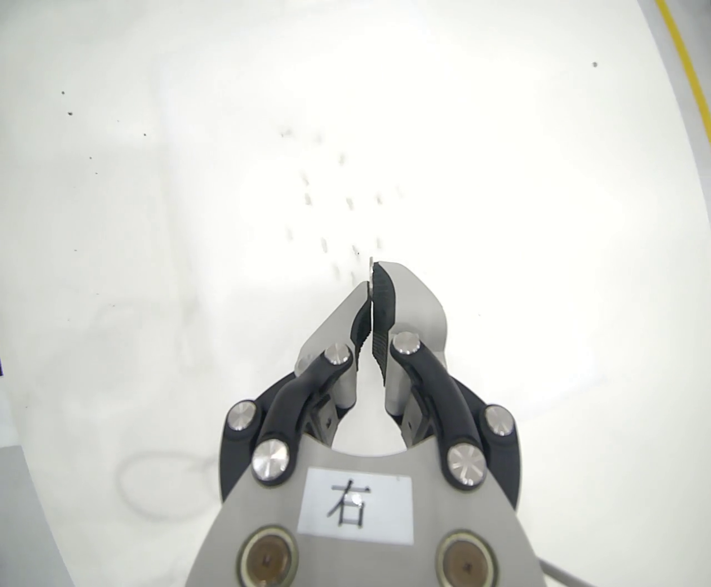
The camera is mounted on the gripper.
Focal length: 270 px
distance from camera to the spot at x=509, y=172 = 19.0 cm.
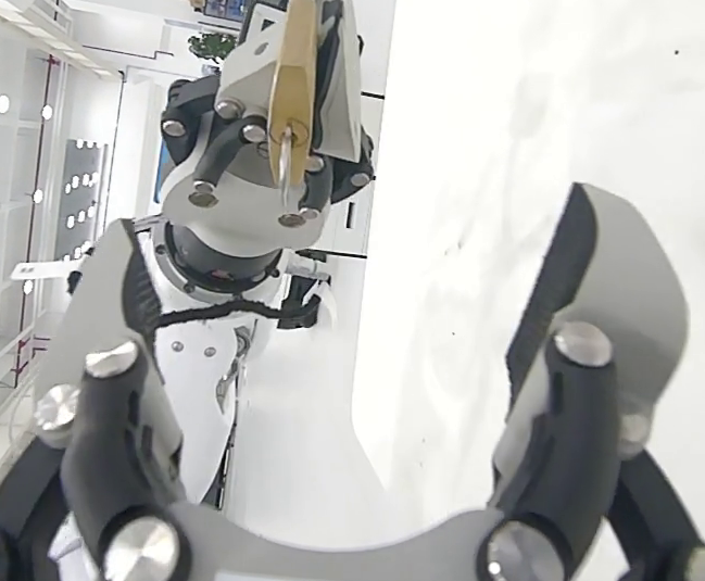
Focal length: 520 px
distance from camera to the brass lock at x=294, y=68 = 13.9 cm.
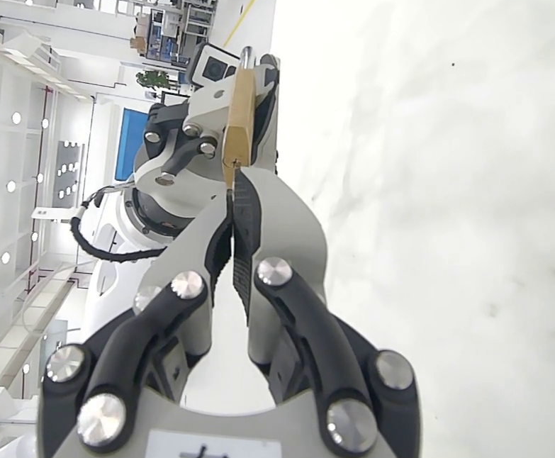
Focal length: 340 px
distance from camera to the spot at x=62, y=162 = 581.3 cm.
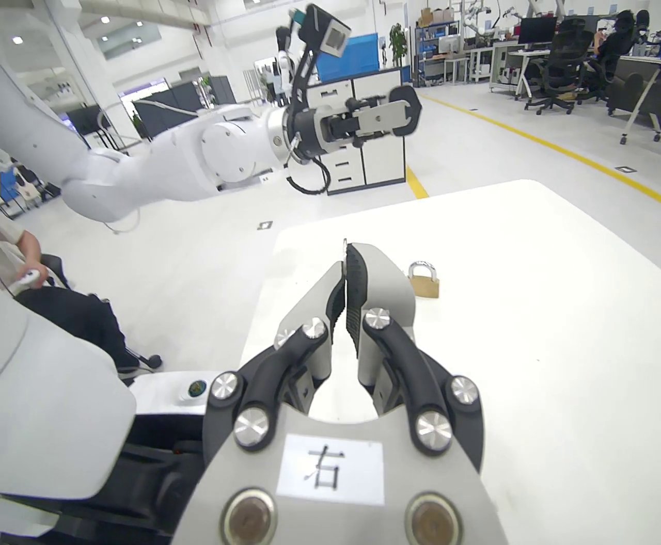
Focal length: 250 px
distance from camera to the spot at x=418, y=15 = 467.3 cm.
